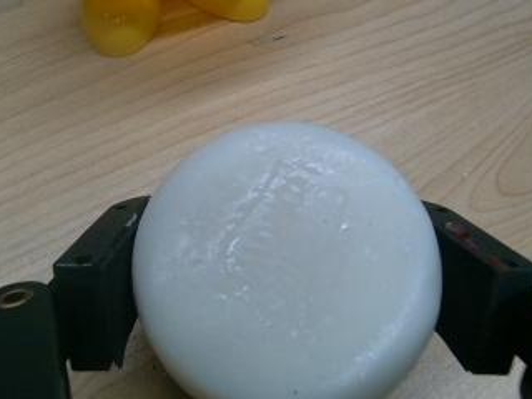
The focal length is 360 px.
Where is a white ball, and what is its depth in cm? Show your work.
Position in the image: (286, 258)
Edge pixels: (133, 261), (438, 261)
Span in pixels = 438 - 133 = 305 px
Real span ~ 6.2 cm
Depth = focal length * real span / span in pixels = 360 * 6.2 / 305 = 7.3 cm
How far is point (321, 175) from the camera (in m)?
0.076
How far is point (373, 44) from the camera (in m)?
0.170
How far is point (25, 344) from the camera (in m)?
0.053
